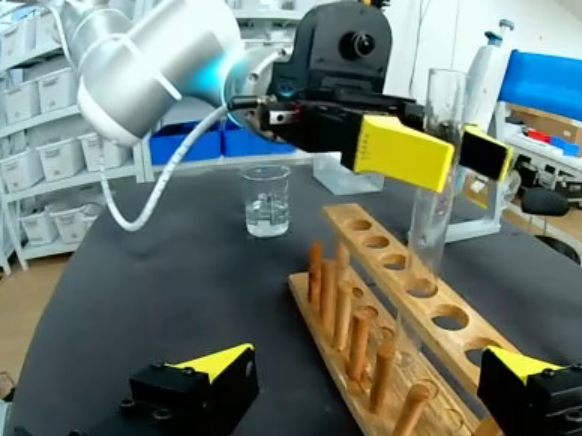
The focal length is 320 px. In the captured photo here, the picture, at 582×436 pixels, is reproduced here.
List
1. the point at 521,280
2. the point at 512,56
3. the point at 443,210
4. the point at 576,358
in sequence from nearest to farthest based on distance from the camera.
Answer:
1. the point at 443,210
2. the point at 576,358
3. the point at 512,56
4. the point at 521,280

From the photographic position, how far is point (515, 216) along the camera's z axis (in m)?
2.207

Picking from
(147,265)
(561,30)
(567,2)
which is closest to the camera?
(147,265)

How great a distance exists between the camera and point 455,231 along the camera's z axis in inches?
15.55

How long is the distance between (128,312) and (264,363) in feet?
0.532

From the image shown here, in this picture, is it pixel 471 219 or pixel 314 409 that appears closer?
pixel 314 409

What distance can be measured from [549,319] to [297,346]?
25.8cm

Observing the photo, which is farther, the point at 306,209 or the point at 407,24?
the point at 407,24

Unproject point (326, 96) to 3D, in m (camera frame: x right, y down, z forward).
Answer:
(0.019, -0.077, 0.190)

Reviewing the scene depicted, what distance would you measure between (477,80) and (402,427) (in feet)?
1.087

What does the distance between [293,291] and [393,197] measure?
32.5cm

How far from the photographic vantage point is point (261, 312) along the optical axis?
0.950 ft

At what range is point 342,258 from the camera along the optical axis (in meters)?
0.255

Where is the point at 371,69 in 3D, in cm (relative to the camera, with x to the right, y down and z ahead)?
(5.3, -11.1, 21.1)

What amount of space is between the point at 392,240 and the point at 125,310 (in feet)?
0.899

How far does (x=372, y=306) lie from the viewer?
26.8 cm

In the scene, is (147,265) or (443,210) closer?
(443,210)

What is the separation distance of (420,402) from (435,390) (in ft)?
0.247

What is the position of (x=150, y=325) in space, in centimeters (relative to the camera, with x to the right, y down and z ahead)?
(-14.1, 9.8, 27.4)

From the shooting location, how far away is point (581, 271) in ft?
0.965

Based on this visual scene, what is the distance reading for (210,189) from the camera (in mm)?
607

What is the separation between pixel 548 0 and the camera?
2.151m

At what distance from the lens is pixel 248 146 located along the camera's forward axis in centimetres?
172.1
